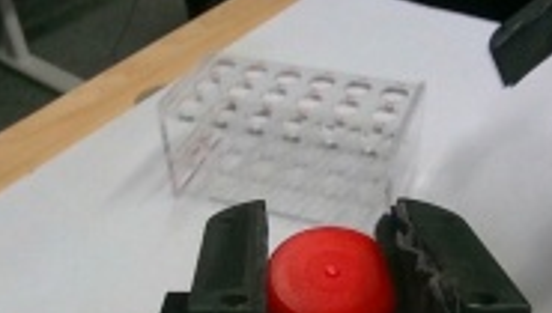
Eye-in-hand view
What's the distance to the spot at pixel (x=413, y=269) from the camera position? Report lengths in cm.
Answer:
8.2
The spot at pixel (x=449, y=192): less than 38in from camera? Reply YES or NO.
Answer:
YES
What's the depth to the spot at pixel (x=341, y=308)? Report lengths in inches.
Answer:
3.4
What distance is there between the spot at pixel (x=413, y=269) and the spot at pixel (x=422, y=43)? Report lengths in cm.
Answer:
56.2
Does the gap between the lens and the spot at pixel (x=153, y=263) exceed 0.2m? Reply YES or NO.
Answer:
YES
